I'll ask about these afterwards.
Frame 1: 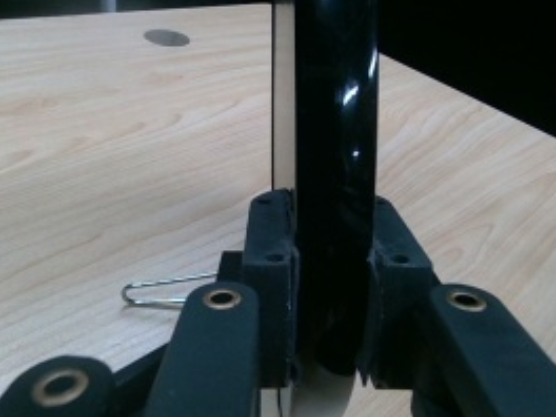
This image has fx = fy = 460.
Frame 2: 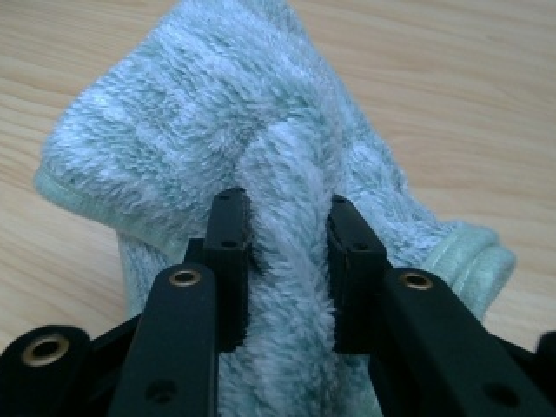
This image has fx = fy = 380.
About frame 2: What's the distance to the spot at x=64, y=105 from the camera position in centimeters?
I'd say 20.6 cm.
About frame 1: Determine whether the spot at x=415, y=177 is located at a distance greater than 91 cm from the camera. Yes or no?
No
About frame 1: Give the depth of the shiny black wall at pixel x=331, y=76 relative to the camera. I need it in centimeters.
It's about 7.7 cm away.
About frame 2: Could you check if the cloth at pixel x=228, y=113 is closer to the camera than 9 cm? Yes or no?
No
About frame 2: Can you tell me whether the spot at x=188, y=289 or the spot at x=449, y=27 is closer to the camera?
It looks like the spot at x=188, y=289 is nearer.
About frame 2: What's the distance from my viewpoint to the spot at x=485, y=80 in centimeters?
25.8 cm from the camera.
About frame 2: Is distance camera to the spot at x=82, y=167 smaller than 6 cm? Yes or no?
No
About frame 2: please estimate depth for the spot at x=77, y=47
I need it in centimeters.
I'd estimate 23.8 cm.
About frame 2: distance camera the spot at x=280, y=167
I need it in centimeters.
The depth is 10.0 cm.
